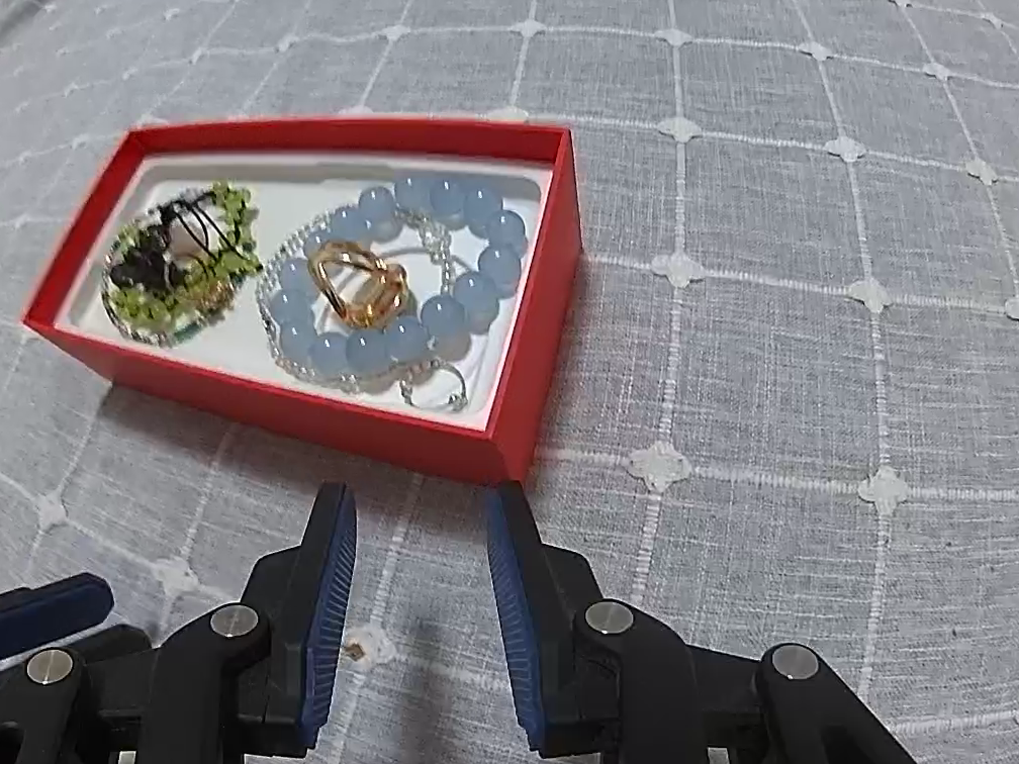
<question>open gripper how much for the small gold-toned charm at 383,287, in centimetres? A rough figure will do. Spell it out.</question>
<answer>two centimetres</answer>
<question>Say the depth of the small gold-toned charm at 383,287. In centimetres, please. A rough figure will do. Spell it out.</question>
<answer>fifteen centimetres</answer>
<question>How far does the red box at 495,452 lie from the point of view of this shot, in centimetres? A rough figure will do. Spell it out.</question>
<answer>twelve centimetres</answer>
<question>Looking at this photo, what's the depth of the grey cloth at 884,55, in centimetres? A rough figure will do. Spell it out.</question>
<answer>nineteen centimetres</answer>
